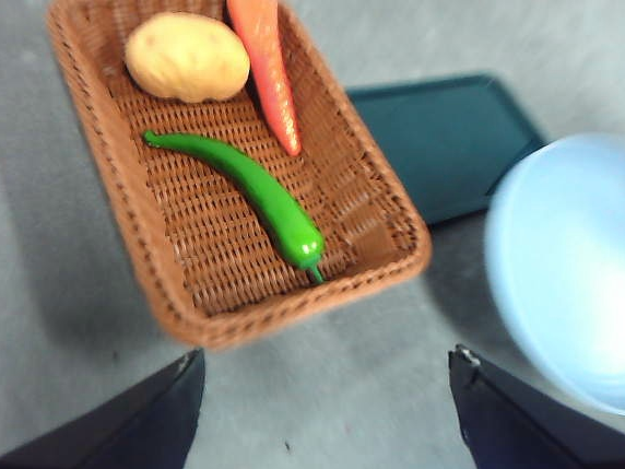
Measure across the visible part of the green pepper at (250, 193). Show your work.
True span ≈ 14.0 cm
Endpoints: (179, 133), (322, 254)
Apparent span = sqrt((322 - 179)^2 + (254 - 133)^2) = 187 px
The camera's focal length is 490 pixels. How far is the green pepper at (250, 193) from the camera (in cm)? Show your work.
Depth = focal length * true span / apparent span = 490 * 14.0 / 187 = 36.7 cm
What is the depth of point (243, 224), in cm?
36.8
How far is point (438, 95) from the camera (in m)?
0.52
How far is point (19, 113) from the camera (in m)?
0.37
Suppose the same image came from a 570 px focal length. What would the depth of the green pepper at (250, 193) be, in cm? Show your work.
Depth = focal length * true span / apparent span = 570 * 14.0 / 187 = 42.7 cm
